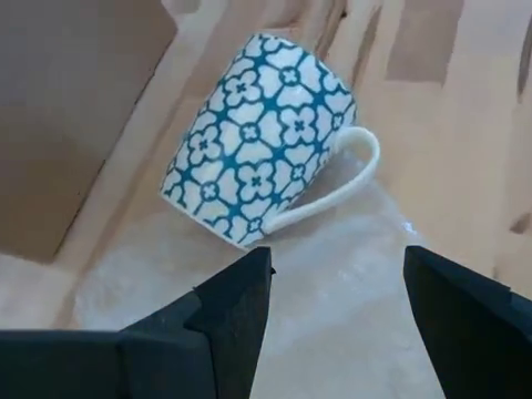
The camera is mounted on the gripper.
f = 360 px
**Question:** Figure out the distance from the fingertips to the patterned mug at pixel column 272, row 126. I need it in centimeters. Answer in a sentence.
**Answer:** Measured at the fingertips, my distance to the patterned mug at pixel column 272, row 126 is 9.5 centimeters.

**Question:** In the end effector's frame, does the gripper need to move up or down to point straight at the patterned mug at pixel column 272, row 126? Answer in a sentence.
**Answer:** In the gripper frame, pointing straight at the patterned mug at pixel column 272, row 126 requires the gripper to move up.

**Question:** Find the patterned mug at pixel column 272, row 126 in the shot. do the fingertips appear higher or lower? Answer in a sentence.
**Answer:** In the shot, the fingertips appear lower than the patterned mug at pixel column 272, row 126.

